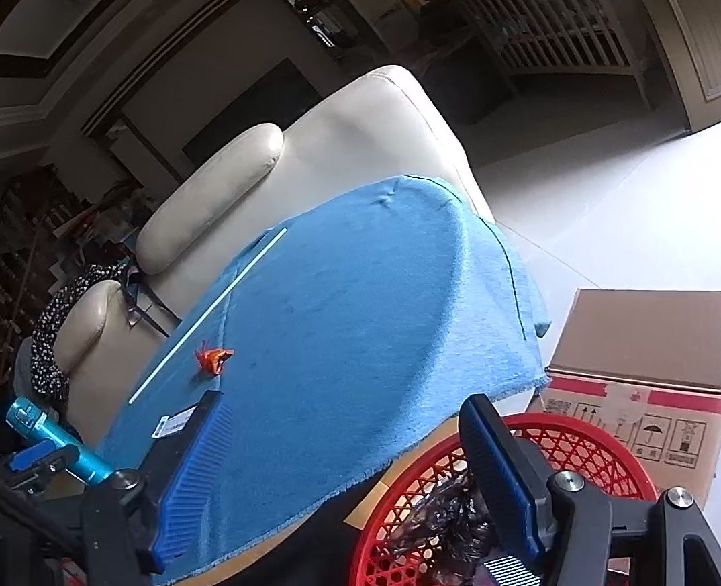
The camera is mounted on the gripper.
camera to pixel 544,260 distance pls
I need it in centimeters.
Close to 125.1 cm.

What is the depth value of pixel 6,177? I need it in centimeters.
Somewhere near 321.1 cm.

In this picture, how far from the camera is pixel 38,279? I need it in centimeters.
Close to 293.7 cm.

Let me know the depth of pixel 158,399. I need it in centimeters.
It's 72.3 cm away.

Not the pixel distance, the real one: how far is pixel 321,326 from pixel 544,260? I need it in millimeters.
Looks like 989 mm.

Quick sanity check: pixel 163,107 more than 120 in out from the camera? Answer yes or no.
yes

